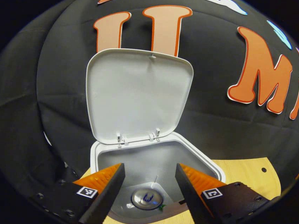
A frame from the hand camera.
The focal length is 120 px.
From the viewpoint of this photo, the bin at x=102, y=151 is 200 millimeters away.
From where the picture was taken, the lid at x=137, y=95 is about 194 millimeters away.
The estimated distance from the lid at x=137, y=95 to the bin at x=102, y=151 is 145 millimeters.
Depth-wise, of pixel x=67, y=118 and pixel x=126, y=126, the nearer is pixel x=126, y=126.
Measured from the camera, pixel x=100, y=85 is 156 millimeters away.
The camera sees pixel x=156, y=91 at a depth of 205 millimeters.
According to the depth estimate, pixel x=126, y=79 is 170 millimeters from the camera.
